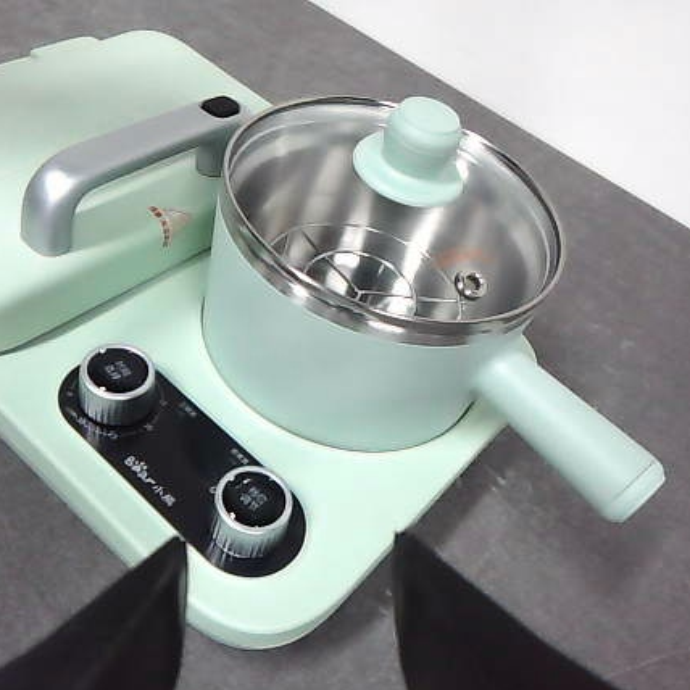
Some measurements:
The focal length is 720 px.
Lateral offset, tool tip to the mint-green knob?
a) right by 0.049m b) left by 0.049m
a
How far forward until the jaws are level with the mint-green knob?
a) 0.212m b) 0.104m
a
